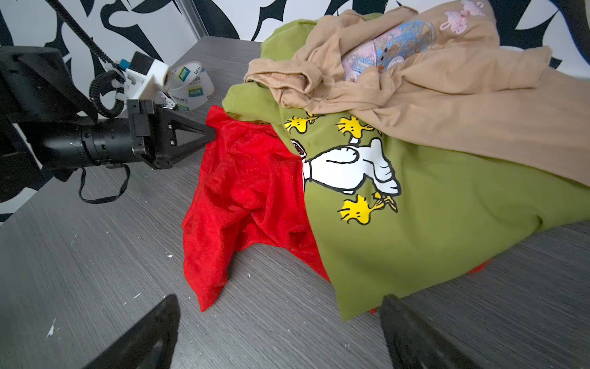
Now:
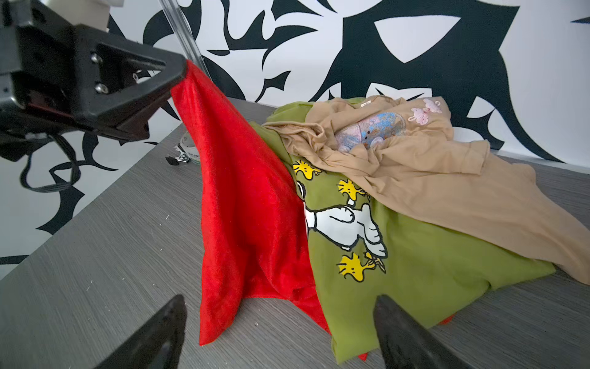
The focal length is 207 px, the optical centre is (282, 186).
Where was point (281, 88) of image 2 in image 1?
[280, 18]
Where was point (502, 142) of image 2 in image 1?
[559, 61]
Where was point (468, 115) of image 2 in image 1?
[518, 27]
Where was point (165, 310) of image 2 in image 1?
on the gripper
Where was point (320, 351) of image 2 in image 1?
[320, 302]
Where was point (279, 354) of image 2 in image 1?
[273, 305]
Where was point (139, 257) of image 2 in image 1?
[124, 210]
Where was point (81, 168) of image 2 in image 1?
hidden
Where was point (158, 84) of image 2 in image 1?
moved
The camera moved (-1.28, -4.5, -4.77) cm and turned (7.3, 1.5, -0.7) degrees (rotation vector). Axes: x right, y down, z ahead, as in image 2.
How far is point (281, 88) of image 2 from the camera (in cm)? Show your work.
Match in image 1: (280, 18)
Lens distortion: small, but non-square pixels can throw off triangulation
Estimated depth ≈ 55.9 cm
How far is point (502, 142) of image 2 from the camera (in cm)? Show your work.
Match in image 1: (559, 61)
Lens distortion: small, but non-square pixels can throw off triangulation
Estimated depth ≈ 35.6 cm
